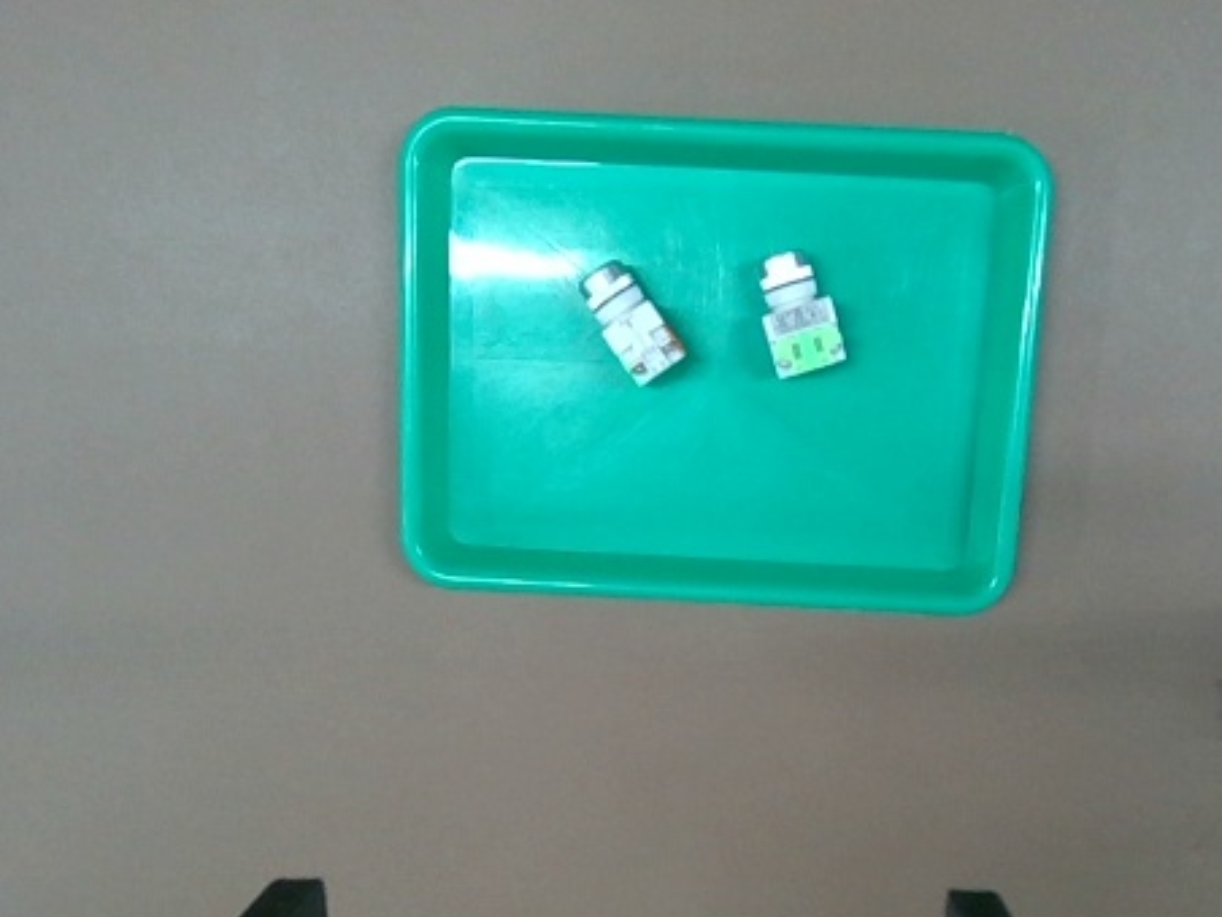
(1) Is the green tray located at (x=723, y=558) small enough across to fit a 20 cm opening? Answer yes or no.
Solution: no
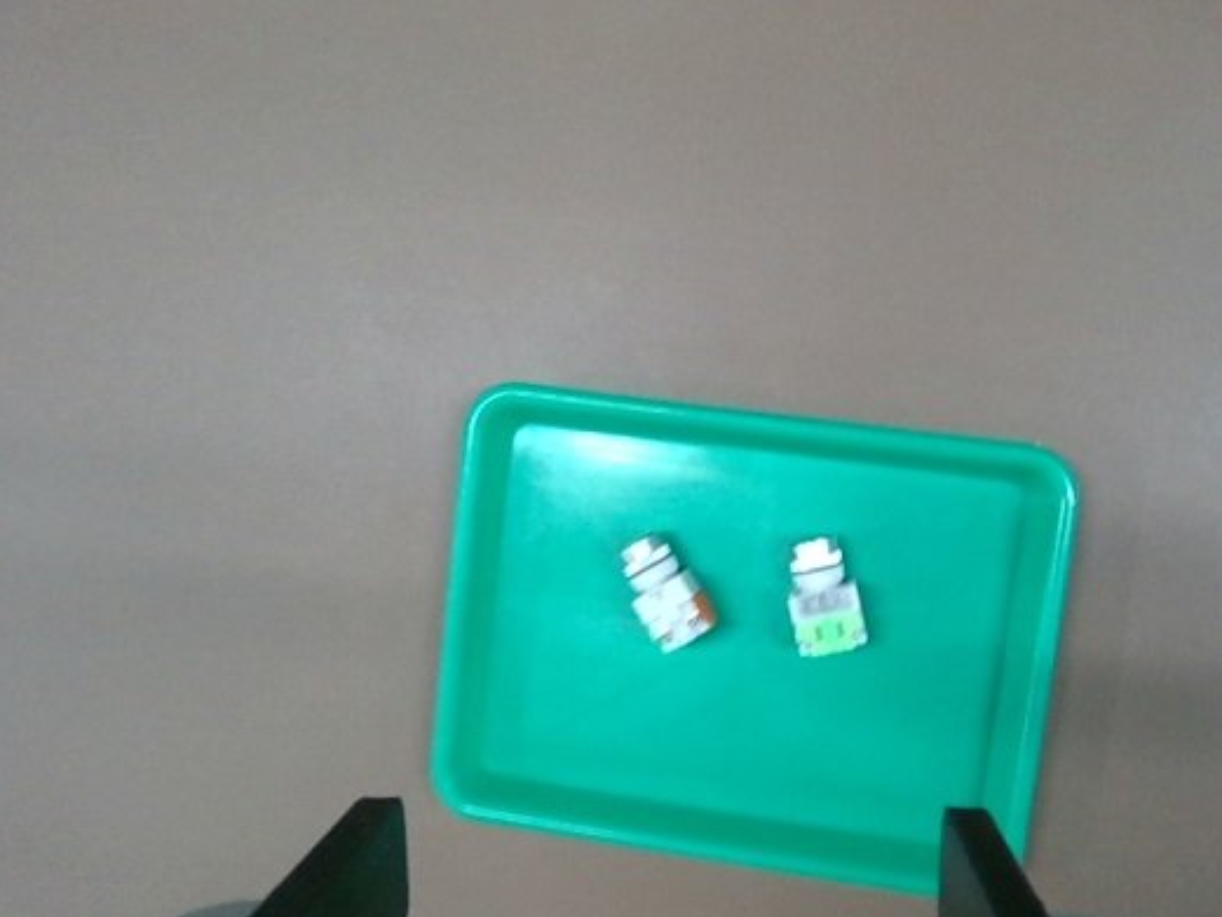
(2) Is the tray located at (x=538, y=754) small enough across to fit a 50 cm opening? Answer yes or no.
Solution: yes
